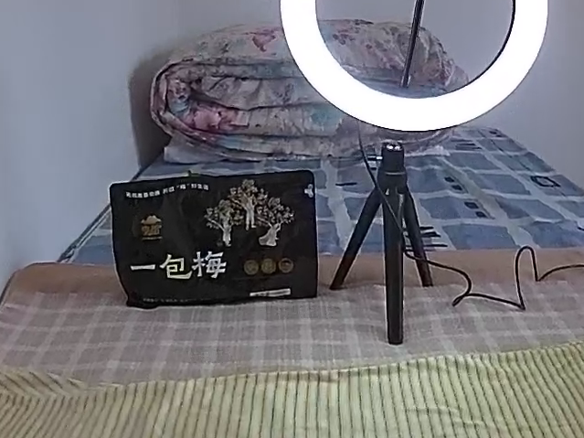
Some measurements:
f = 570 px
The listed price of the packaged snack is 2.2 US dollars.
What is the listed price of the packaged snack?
2.2 US dollars
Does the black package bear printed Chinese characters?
Yes, it does.
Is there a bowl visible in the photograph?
No, there is not.
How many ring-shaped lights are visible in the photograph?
One
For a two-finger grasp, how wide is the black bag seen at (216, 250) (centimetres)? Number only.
14.8
